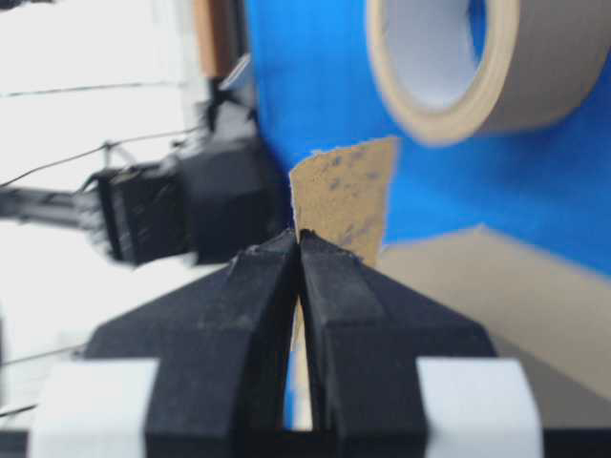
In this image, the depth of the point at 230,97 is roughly 616 mm.
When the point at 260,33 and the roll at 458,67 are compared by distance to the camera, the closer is the roll at 458,67.
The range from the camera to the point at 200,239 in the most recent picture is 521 mm.
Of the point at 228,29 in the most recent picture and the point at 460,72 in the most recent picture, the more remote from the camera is the point at 228,29 in the most recent picture.
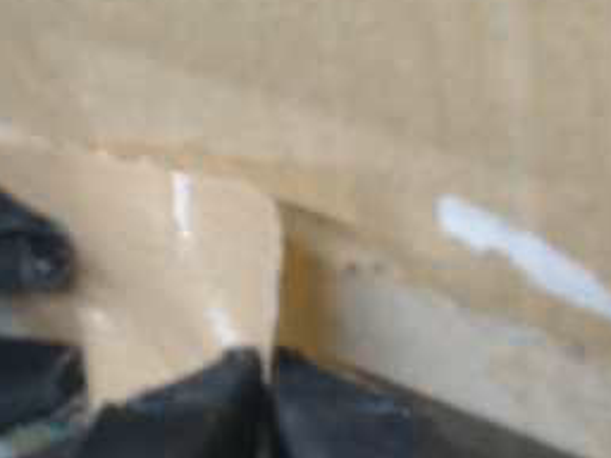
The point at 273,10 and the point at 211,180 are 37 mm apart.
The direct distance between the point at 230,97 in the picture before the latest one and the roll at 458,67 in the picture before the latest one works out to 394 mm.
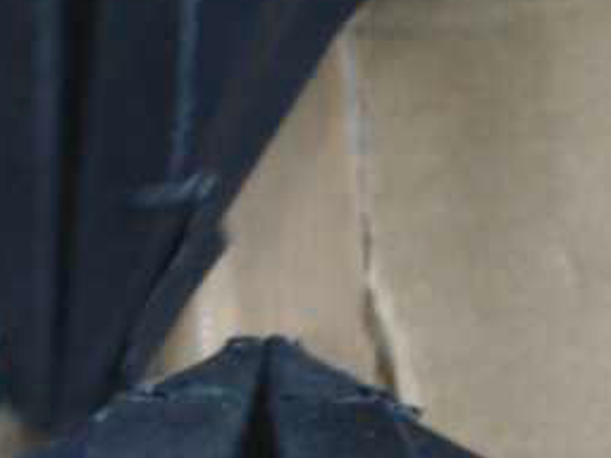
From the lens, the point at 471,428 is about 151 mm away.
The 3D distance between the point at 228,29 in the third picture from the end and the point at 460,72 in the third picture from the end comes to 406 mm.
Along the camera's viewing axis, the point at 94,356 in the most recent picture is 126 mm out.
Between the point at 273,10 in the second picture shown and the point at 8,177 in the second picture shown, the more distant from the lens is the point at 8,177 in the second picture shown.
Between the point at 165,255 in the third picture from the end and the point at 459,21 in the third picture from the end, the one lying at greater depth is the point at 165,255 in the third picture from the end.
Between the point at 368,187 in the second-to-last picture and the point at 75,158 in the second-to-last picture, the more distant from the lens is the point at 75,158 in the second-to-last picture.
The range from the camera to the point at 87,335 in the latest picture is 125 mm.
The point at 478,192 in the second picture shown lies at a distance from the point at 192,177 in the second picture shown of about 49 mm.
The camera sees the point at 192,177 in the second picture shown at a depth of 145 mm.
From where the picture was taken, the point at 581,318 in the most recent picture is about 152 mm away.
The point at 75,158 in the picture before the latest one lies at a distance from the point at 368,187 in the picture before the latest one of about 38 mm.
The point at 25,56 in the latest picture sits 120 mm from the camera.
